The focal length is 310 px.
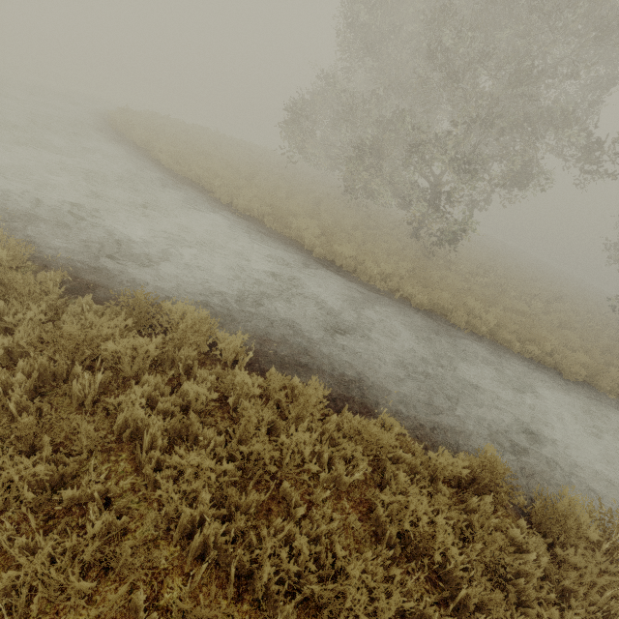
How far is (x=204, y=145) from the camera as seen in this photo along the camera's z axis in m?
19.3

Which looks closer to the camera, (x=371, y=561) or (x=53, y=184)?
(x=371, y=561)

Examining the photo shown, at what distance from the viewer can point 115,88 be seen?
3494cm

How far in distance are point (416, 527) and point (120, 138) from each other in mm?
18423

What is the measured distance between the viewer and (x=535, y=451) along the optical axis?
610 cm

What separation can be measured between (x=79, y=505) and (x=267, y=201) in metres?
11.8

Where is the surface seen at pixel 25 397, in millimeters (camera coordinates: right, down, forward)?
(-2730, 842, 2977)

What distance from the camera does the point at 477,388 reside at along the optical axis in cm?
736

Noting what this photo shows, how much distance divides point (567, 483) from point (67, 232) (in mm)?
10837

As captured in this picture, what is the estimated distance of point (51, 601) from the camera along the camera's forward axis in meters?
2.22

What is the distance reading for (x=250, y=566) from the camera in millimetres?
2820

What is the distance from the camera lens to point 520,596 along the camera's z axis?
3.37 meters

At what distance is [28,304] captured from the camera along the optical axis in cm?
399

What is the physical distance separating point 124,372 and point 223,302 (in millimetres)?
2658

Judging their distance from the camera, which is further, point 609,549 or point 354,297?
point 354,297

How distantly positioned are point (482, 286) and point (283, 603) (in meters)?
16.8

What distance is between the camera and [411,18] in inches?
656

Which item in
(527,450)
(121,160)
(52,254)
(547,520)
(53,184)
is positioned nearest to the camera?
(547,520)

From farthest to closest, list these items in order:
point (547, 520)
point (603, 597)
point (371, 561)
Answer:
point (547, 520)
point (603, 597)
point (371, 561)

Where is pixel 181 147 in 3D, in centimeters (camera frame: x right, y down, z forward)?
(-661, -836, 1597)

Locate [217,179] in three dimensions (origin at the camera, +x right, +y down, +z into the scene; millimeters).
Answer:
(-3747, -5277, 12555)

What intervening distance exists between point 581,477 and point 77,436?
8.33 m

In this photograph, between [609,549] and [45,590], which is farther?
[609,549]
